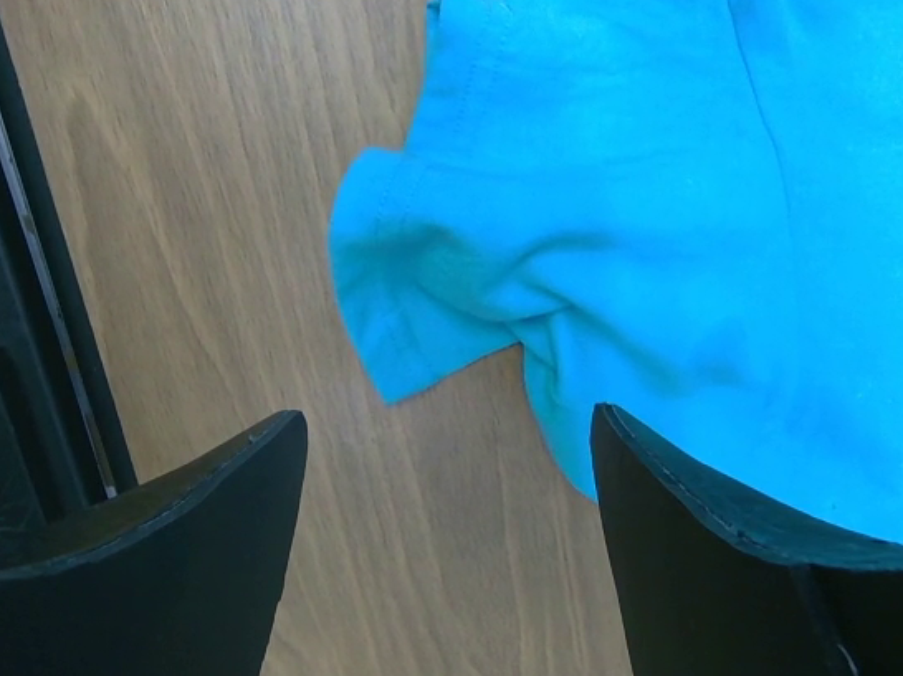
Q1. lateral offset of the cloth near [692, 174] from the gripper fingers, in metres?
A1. 0.070 metres to the right

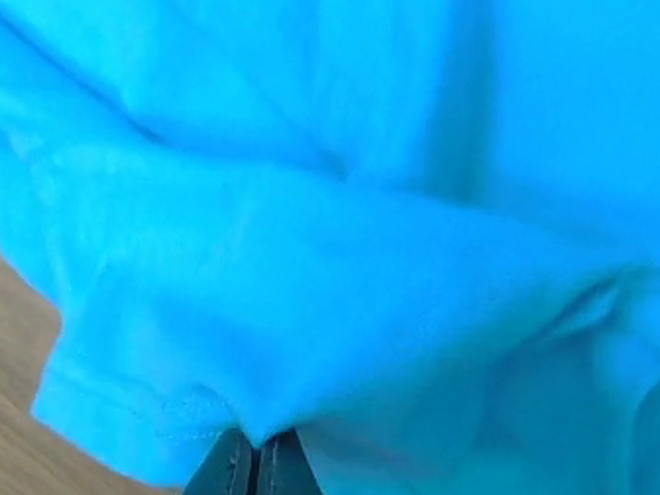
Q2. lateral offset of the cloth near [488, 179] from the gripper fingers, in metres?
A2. 0.053 metres to the right

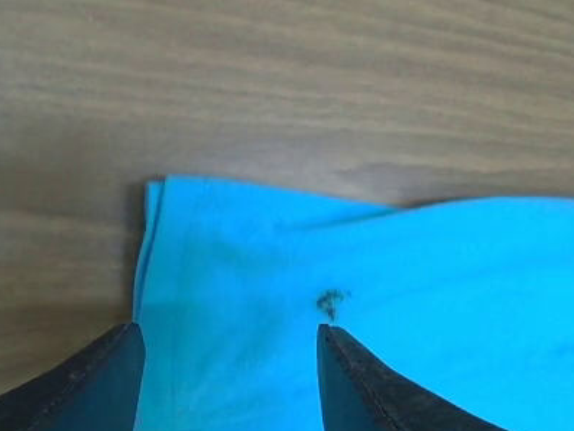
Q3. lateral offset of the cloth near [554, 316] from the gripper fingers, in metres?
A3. 0.142 metres to the right

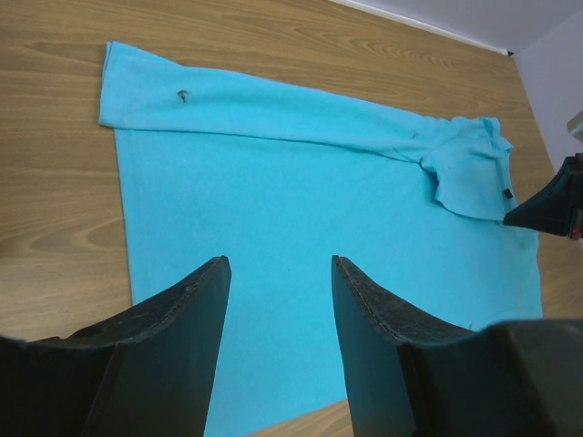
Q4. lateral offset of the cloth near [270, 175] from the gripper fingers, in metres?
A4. 0.019 metres to the left

